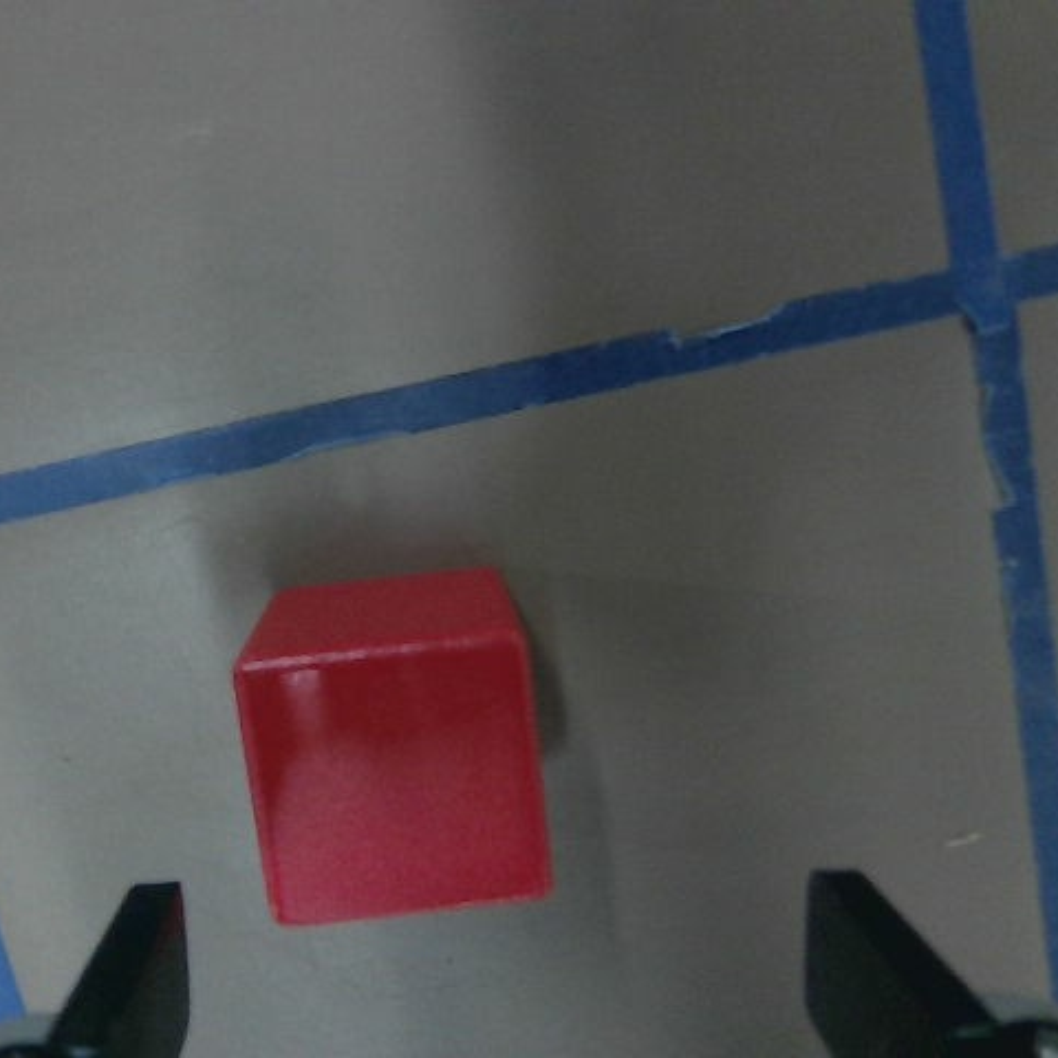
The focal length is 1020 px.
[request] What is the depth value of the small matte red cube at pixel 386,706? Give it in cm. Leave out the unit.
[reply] 16.9
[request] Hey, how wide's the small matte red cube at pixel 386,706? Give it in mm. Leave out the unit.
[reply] 48
